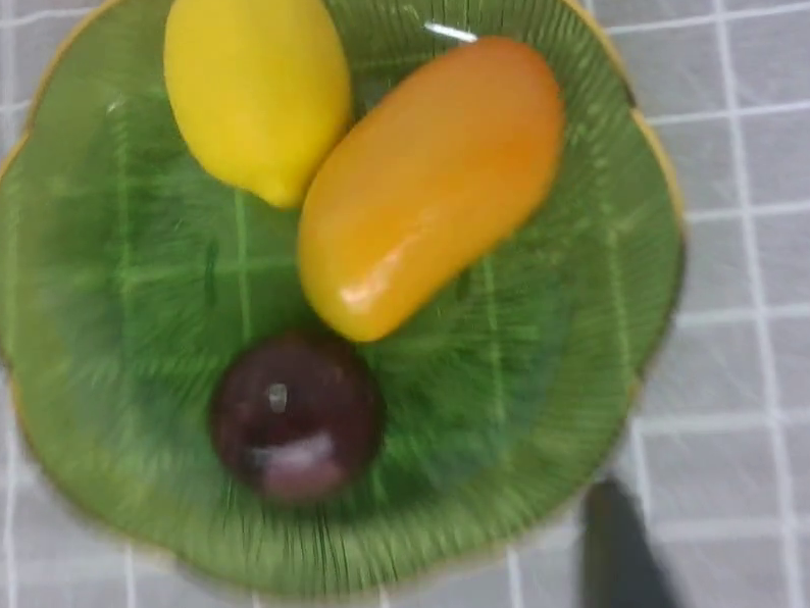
the oblong orange-yellow mango breadth:
6.1cm
camera depth of the oblong orange-yellow mango:
29.7cm
longest side of the oblong orange-yellow mango:
11.1cm
